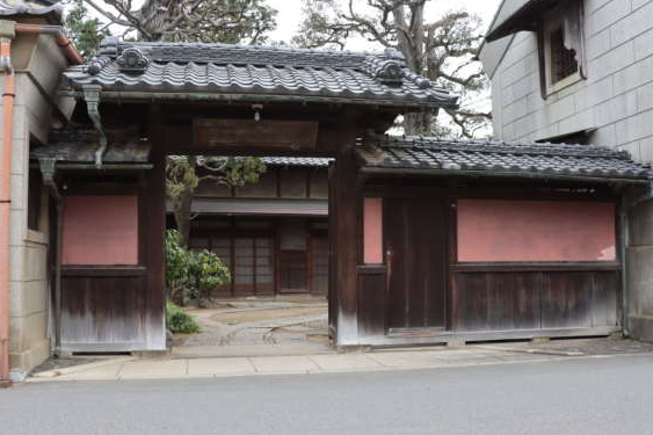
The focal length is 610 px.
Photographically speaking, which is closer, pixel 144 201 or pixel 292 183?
pixel 144 201

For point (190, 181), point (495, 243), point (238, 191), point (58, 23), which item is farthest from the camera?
point (238, 191)

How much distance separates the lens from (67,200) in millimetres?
9044

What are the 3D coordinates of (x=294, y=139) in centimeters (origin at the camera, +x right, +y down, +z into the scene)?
(-51, -121, 951)

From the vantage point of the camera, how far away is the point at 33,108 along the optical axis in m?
8.06

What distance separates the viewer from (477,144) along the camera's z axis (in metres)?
10.8

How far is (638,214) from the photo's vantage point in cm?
1104

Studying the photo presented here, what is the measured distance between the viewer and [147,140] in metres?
9.08

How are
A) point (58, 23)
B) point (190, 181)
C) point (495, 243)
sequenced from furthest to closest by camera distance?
point (190, 181), point (495, 243), point (58, 23)

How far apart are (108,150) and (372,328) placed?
4.84 metres

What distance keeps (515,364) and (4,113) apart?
7.54 metres

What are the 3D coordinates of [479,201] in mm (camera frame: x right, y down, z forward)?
(2602, -274, 10432)

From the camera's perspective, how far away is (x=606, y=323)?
36.0 feet

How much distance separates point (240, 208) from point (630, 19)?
1283cm

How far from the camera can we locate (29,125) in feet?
25.9

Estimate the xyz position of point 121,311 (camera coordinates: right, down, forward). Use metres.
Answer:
(-3.06, 1.40, 8.97)

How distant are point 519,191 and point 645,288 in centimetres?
277

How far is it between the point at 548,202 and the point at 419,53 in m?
12.5

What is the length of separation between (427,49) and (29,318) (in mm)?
18745

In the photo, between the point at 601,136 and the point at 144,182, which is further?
the point at 601,136

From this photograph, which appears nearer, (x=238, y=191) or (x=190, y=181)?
(x=190, y=181)

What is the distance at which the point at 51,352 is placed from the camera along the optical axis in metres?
8.74

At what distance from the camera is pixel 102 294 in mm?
8970
